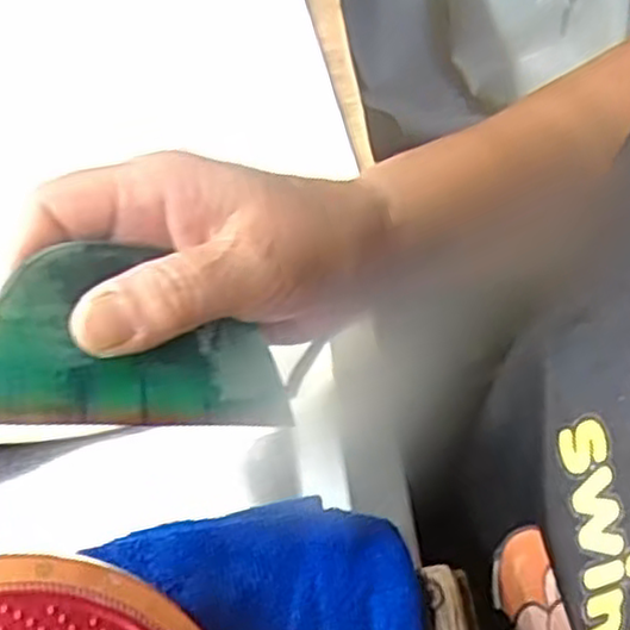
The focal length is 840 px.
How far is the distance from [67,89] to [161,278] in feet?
1.449

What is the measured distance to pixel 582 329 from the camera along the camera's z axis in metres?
0.277

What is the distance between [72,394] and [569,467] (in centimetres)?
15.7

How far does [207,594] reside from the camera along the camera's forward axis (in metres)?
0.277

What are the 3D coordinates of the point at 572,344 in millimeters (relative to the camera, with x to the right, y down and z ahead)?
(86, 10, 279)

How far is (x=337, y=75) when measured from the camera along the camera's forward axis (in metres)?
0.442

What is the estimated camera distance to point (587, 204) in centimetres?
28.8

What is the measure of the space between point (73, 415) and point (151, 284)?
0.139ft

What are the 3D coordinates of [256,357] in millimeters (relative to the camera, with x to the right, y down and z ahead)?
(-19, 14, 271)

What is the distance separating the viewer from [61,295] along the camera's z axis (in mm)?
243

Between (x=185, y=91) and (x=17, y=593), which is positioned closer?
(x=17, y=593)

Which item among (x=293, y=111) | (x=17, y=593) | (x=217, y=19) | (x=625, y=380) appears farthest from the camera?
(x=293, y=111)

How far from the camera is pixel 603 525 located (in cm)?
25.5

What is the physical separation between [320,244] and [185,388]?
0.200ft

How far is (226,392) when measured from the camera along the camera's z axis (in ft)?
0.856

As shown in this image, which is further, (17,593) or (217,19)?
(217,19)

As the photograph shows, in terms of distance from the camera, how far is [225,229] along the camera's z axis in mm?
258

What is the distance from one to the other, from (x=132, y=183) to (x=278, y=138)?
0.521 meters

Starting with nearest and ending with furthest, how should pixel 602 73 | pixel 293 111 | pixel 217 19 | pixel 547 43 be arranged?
pixel 602 73
pixel 217 19
pixel 293 111
pixel 547 43

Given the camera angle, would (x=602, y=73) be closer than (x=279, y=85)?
Yes

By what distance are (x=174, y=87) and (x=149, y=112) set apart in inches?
1.10

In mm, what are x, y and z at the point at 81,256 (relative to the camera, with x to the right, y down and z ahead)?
(-70, -17, 252)

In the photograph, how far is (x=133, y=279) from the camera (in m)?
0.242
